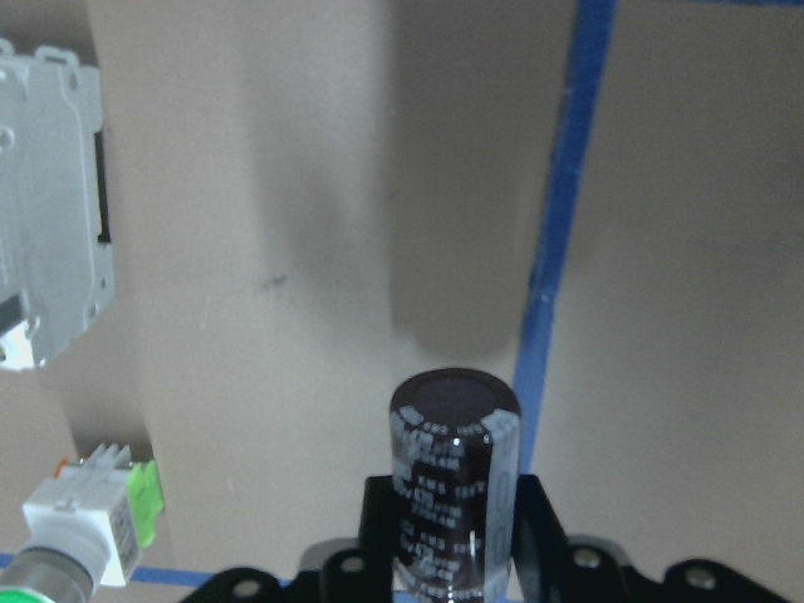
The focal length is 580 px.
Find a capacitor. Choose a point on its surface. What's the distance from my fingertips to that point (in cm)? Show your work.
Where the fingertips would meet: pixel (450, 512), depth ≈ 16.0 cm
Capacitor: pixel (456, 423), depth ≈ 12.9 cm
Forward = object depth - fingertip depth = 12.9 - 16.0 = -3.1 cm
Right of the fingertips ≈ -0.1 cm
Down from the fingertips ≈ -3.1 cm
Straight-line distance = sqrt(forward^2 + right^2 + down^2) = sqrt((-3.1)^2 + (-0.1)^2 + (-3.1)^2) = 4.4 cm
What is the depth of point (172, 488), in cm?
22.6
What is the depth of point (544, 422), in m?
0.199
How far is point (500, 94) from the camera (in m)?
0.154
